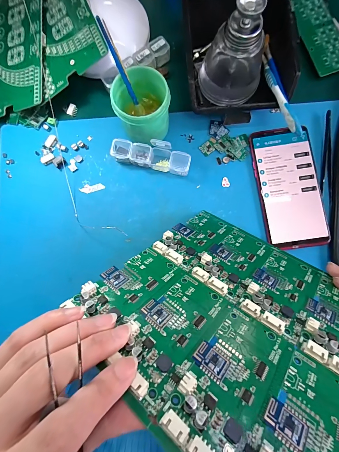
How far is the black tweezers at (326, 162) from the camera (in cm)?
29.1
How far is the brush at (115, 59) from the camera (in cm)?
23.5
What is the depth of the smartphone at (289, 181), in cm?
28.9
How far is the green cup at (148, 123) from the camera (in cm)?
27.3
